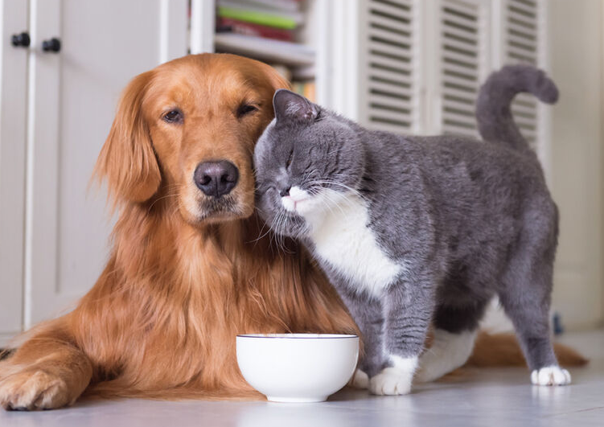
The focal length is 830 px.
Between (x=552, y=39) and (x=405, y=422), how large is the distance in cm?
379

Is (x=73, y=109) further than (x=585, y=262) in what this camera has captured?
No

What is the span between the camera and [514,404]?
1.48 m

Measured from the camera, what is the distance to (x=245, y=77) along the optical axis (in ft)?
5.31

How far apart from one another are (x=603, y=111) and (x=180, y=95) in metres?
3.91

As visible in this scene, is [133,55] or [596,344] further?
[596,344]

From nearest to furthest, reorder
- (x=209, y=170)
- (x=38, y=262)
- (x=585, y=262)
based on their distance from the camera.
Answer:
(x=209, y=170)
(x=38, y=262)
(x=585, y=262)

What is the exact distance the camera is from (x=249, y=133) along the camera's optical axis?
1.58 m

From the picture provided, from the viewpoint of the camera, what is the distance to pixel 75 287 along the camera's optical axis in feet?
8.41

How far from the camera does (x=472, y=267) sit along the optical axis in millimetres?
1632

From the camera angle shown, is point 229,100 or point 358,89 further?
point 358,89

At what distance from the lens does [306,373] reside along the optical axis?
4.63 feet

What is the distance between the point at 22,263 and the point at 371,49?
1634mm

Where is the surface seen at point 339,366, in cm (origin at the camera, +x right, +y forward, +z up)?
(6, 142, -26)

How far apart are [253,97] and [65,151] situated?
1128 millimetres

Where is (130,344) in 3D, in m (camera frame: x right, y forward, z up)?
(-0.33, 1.59, -0.25)

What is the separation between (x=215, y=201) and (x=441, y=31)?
8.06ft

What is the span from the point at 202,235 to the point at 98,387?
1.14 ft

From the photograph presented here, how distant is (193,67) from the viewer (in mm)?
1609

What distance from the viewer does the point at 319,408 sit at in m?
1.41

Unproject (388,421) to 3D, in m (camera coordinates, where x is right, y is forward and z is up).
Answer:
(0.13, 1.27, -0.32)

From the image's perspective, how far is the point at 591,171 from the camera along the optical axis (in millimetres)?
4839

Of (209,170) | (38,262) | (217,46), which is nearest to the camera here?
(209,170)
